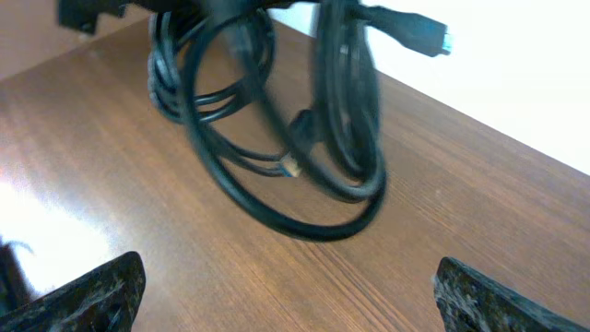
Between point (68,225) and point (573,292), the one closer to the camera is point (573,292).
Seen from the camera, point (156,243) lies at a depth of 45.0 centimeters.
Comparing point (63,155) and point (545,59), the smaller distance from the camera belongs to point (545,59).
